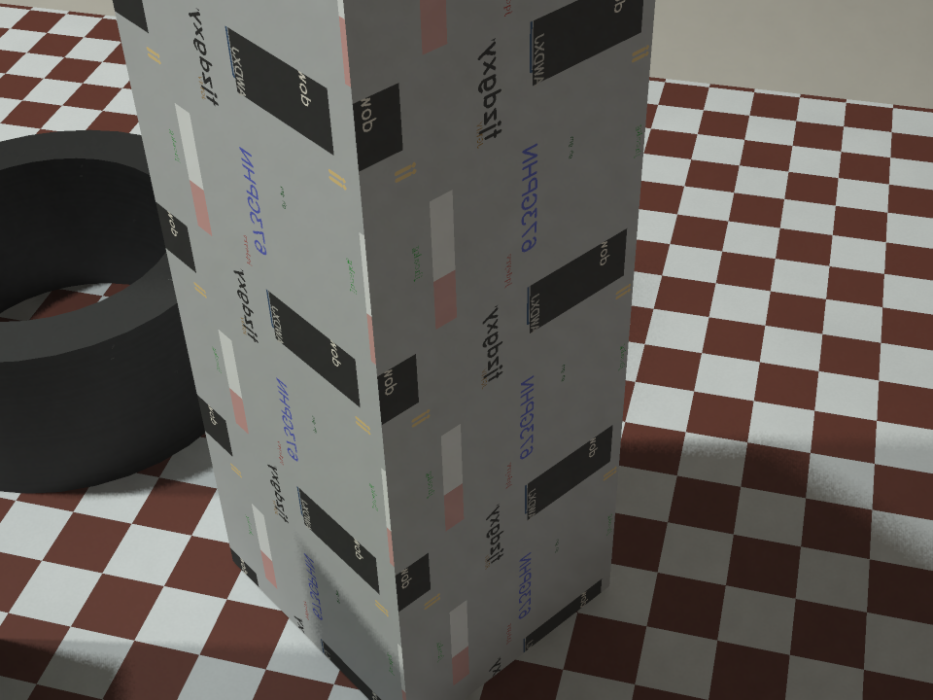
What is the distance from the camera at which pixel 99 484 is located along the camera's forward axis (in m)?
0.36

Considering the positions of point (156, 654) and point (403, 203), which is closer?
point (403, 203)

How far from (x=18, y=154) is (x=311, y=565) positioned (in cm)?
18.0

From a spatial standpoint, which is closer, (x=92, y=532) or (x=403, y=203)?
(x=403, y=203)

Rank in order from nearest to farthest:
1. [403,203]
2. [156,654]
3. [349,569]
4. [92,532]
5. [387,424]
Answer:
[403,203] → [387,424] → [349,569] → [156,654] → [92,532]

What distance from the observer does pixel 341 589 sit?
29.0cm

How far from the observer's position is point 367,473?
0.818 ft

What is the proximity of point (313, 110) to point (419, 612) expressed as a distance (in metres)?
0.12

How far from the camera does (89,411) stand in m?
0.35

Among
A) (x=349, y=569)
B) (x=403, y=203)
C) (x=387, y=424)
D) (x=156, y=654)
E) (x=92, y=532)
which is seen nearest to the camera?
(x=403, y=203)

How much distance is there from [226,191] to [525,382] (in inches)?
2.68

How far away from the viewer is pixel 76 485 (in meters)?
0.36

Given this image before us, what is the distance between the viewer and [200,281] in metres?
0.27

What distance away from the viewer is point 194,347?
28.9 cm

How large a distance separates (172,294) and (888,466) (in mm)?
199

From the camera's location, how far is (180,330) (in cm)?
35.2

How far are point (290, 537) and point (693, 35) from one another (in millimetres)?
1620

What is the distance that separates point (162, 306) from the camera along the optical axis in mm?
345

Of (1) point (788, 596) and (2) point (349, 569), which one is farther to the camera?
(1) point (788, 596)

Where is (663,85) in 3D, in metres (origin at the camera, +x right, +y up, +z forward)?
(0.076, 0.103, 0.516)

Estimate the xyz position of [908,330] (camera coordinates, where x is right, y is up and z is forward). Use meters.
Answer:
(0.135, 0.006, 0.405)

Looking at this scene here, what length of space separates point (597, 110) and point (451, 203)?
0.112ft

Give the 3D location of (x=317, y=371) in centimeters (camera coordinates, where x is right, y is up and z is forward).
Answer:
(-2.8, -0.4, 24.5)
